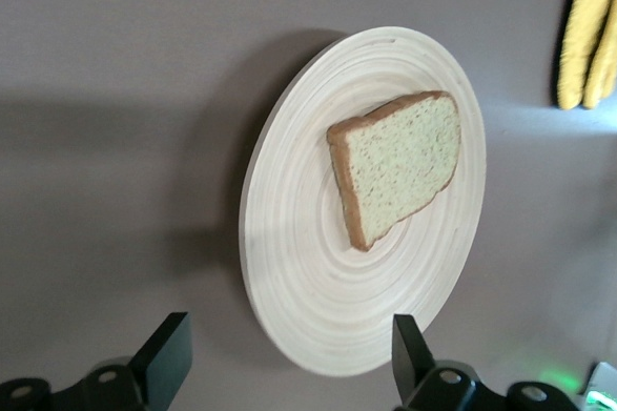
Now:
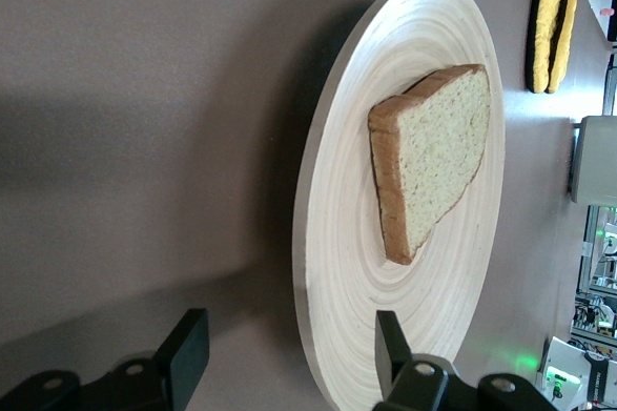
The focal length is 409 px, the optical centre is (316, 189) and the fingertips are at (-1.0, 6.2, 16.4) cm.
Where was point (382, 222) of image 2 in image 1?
[344, 216]
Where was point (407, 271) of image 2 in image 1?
[374, 259]
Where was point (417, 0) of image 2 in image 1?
[369, 45]
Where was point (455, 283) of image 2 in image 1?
[428, 276]
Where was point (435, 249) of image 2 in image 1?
[408, 245]
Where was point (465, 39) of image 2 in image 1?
[432, 70]
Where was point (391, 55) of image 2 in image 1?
[347, 86]
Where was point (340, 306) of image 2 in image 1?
[292, 273]
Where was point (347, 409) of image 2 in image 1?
[289, 350]
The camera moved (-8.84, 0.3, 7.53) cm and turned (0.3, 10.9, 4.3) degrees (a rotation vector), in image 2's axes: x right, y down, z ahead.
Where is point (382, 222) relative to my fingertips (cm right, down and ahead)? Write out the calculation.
In image 1: (344, 216)
Lens distortion: small
Corrected for the turn = (344, 216) rotated by (-0.3, -10.9, -4.3) degrees = (268, 219)
Shift in x = 268 - 382 = -114 px
Pixels from centre = 268 - 316 = -48 px
Depth = (focal length * move right - pixels from centre * move ahead) / shift = (409 * (-8.84) - (-48) * 7.53) / (-114) = (-3615.56 - (-361.44)) / (-114) = -3254.12 / (-114) = 28.5 cm
Right of the camera = (x - centre x) * depth / focal length = (382 - 316) * 28.5 / 409 = 4.6 cm
Down from the camera = (y - centre y) * depth / focal length = (222 - 189) * 28.5 / 409 = 2.3 cm
From the fingertips = (right, down, depth) - fingertips = (4.6, 2.3, 28.5) - (-1.0, 6.2, 16.4) = (5.6, -3.9, 12.1) cm
Is that point where the fingertips would close? no
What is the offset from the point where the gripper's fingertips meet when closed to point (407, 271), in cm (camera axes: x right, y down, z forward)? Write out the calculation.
In image 1: (374, 259)
Lens distortion: small
Corrected for the turn = (374, 259) rotated by (-0.3, -10.9, -4.3) degrees = (301, 259)
Shift in x = 301 - 407 = -106 px
Pixels from centre = 301 - 316 = -15 px
Depth = (focal length * move right - pixels from centre * move ahead) / shift = (409 * (-8.84) - (-15) * 7.53) / (-106) = (-3615.56 - (-112.95)) / (-106) = -3502.61 / (-106) = 33.0 cm
Right of the camera = (x - centre x) * depth / focal length = (407 - 316) * 33.0 / 409 = 7.3 cm
Down from the camera = (y - centre y) * depth / focal length = (271 - 189) * 33.0 / 409 = 6.6 cm
From the fingertips = (right, down, depth) - fingertips = (7.3, 6.6, 33.0) - (-1.0, 6.2, 16.4) = (8.3, 0.4, 16.6) cm
Is that point where the fingertips would close? no
